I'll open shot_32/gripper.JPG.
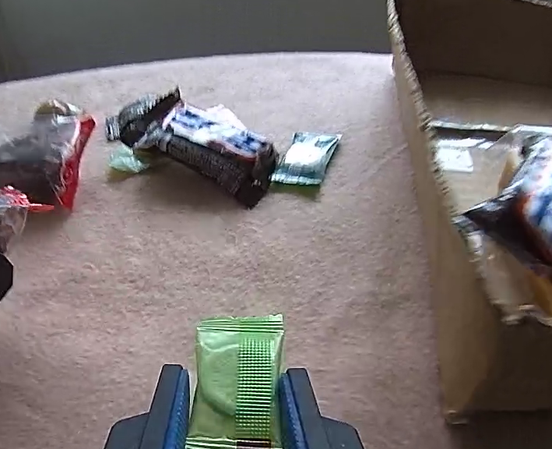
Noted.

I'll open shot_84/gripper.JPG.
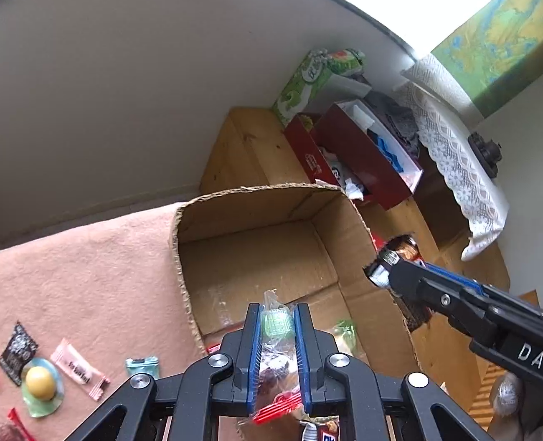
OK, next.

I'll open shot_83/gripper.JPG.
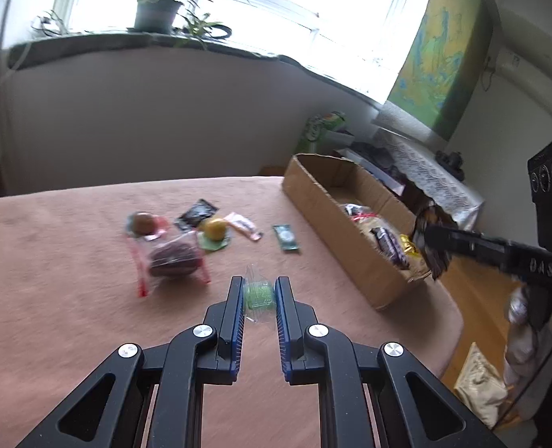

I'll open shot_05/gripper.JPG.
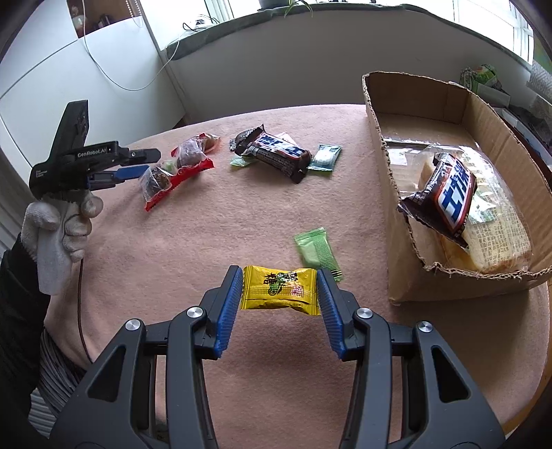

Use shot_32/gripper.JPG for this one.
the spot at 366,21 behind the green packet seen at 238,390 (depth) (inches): 24.4
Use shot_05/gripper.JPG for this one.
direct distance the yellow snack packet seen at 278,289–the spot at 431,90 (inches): 12.1
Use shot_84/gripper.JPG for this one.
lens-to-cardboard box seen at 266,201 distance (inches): 8.5
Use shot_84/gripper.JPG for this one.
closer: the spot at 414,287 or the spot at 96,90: spot at 414,287
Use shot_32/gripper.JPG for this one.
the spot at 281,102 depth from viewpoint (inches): 11.7
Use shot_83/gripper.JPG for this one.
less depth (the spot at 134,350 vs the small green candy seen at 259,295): spot at 134,350
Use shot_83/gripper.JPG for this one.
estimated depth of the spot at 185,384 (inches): 2.1
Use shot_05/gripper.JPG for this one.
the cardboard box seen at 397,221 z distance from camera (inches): 3.7
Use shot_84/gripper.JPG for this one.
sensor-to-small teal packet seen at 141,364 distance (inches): 6.0
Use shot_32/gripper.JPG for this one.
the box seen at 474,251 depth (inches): 4.4
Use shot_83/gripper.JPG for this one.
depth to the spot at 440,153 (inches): 46.5
